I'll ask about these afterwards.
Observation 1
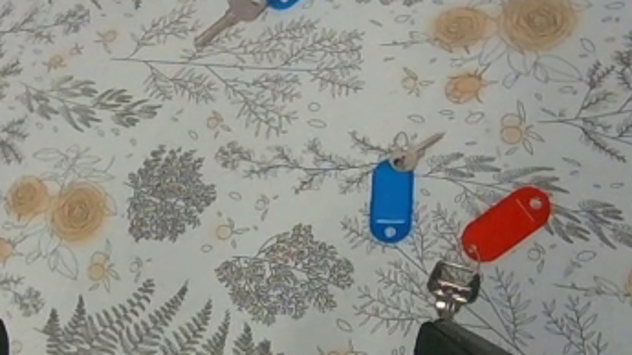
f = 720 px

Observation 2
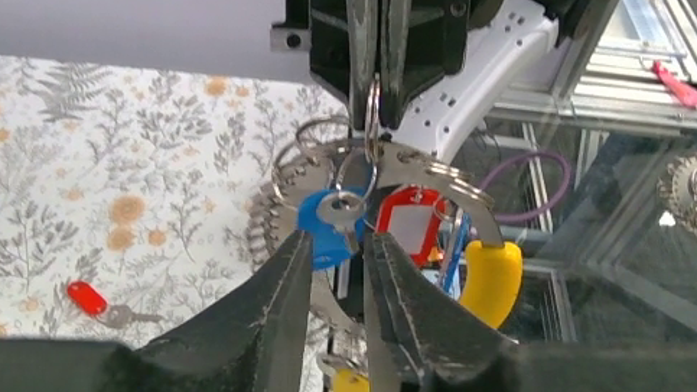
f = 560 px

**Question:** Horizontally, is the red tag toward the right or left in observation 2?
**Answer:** left

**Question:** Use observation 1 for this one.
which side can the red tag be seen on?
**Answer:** right

